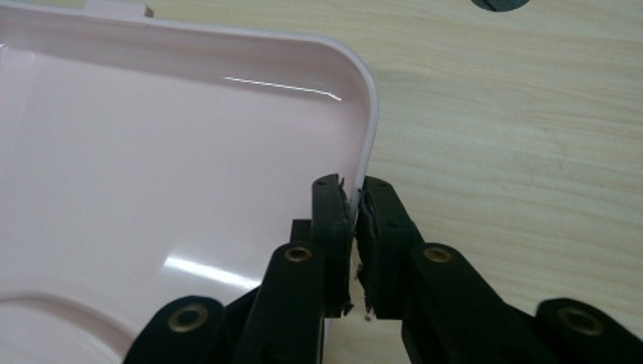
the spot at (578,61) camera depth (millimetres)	218
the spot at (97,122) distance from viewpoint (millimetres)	200
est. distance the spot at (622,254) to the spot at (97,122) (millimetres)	325
